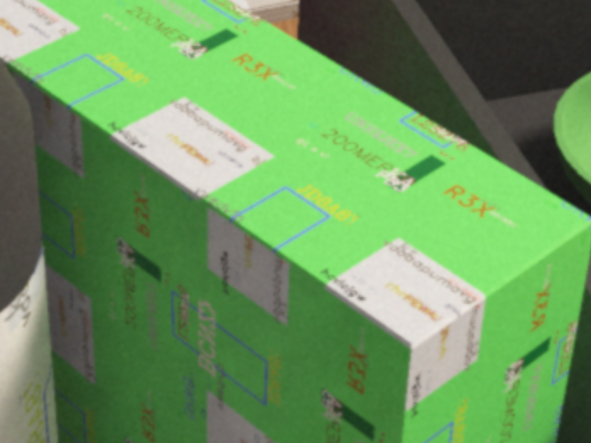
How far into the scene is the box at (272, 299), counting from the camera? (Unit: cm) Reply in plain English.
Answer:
Its depth is about 40.7 cm.
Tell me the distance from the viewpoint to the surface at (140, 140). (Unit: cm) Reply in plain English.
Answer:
The surface at (140, 140) sits about 42.7 cm away.
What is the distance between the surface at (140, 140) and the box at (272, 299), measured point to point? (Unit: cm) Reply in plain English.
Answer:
Somewhere around 5.4 cm.
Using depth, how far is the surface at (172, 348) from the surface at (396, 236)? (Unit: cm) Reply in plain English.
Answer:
8.0 cm
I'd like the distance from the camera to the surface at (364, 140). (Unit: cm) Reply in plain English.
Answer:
It's about 43.1 cm away.
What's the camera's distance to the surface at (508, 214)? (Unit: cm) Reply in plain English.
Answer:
Depth: 41.0 cm.
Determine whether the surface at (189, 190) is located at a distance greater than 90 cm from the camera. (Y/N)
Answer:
N.
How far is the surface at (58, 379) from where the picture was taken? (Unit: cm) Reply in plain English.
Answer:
Maybe 51.1 cm.
